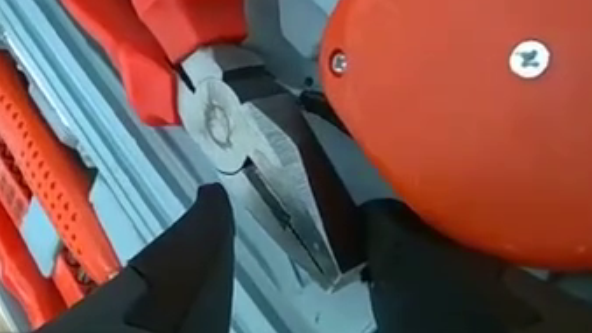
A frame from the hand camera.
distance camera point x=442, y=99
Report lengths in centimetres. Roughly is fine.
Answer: 8 cm
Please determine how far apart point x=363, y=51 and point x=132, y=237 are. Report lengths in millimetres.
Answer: 103 mm
